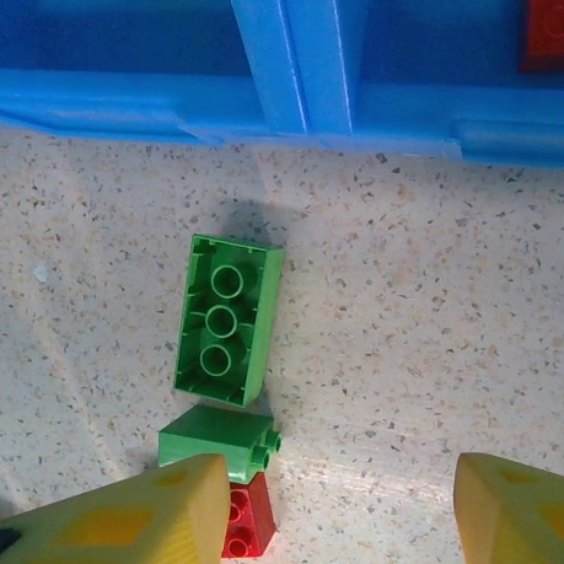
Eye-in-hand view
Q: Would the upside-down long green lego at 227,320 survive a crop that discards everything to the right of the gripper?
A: yes
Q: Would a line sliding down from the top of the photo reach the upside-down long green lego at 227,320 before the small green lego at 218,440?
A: yes
